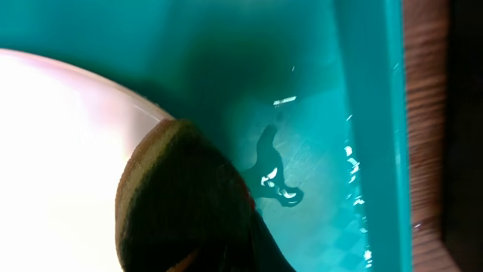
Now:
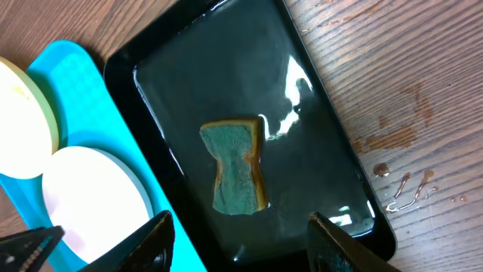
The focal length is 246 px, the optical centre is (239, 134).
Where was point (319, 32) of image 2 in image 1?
out of view
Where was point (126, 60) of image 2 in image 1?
out of view
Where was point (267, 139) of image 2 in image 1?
out of view
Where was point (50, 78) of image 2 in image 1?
out of view
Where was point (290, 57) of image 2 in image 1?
out of view
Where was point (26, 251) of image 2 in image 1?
out of view
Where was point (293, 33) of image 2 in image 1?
out of view
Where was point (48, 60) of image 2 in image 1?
out of view
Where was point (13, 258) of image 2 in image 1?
out of view
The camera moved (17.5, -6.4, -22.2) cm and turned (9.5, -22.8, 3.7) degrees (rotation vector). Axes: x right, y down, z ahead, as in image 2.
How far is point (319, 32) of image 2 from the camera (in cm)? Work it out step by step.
In image 1: out of view, so can't triangulate
Estimated depth ~ 21.0 cm
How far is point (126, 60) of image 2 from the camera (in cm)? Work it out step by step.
In image 1: out of view, so can't triangulate
Estimated depth ~ 25.0 cm
